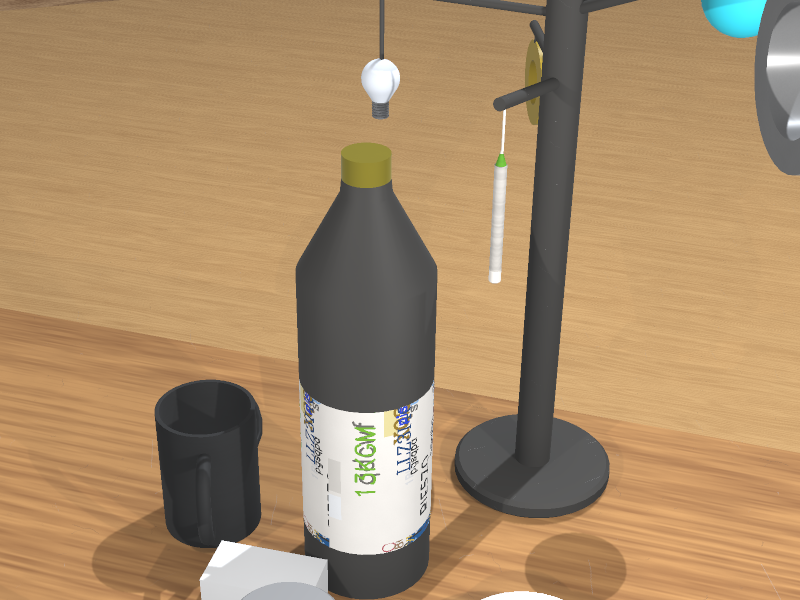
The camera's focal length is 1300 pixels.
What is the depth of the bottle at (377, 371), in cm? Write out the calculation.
Physical size ≈ 8.5 cm
Edge pixels: (299, 371), (434, 371)
Size in the image = 434 − 299 = 135 px
Distance = focal length × physical size ÷ size in the image = 1300 × 8.5 ÷ 135 = 81.9 cm
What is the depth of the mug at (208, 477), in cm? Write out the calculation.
Physical size ≈ 12.2 cm
Edge pixels: (203, 380), (212, 547)
Size in the image = √((212 − 203)² + (547 − 380)²) = 167 px
Distance = focal length × physical size ÷ size in the image = 1300 × 12.2 ÷ 167 = 95.0 cm
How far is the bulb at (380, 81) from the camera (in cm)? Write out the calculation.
Physical size ≈ 4.0 cm
Edge pixels: (380, 60), (380, 118)
Size in the image = 118 − 60 = 58 px
Distance = focal length × physical size ÷ size in the image = 1300 × 4.0 ÷ 58 = 89.7 cm
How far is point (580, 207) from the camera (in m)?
2.854
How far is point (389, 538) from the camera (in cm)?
85.9
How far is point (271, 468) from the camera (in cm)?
100.6
